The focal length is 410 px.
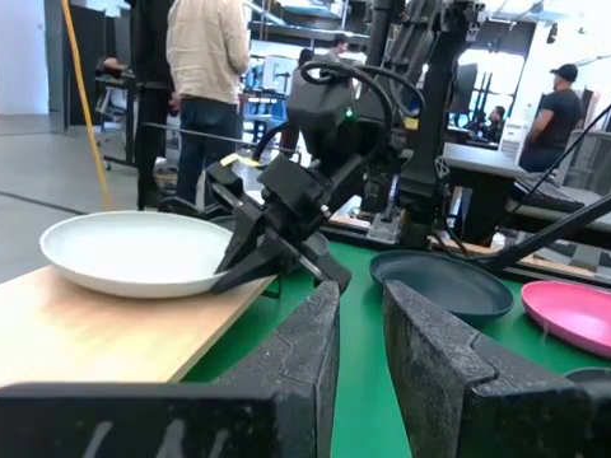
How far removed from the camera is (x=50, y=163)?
13.407 ft

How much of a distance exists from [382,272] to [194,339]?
328 millimetres

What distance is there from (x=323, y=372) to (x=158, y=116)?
3.186 m

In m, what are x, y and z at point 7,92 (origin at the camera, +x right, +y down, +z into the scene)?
(-3.868, -1.775, 5.487)

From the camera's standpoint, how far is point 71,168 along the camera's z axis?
4050mm

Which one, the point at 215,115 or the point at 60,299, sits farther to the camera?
the point at 215,115

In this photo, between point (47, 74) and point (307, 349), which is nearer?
point (307, 349)

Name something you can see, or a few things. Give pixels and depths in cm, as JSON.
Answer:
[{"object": "table", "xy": [65, 340], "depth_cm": 33.5}]

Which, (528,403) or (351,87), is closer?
(528,403)

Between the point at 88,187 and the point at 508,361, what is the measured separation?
3.989 meters

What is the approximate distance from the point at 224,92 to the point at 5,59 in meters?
4.667

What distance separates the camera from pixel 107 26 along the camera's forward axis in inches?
191.32

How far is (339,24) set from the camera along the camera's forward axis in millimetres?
4893

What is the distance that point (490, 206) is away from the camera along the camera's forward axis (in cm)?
100.7

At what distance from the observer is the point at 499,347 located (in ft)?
0.220

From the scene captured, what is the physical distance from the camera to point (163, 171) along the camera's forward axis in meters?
3.381

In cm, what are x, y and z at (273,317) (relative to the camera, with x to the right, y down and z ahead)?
(-3.8, 10.5, 49.0)

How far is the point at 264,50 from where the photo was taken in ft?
16.579
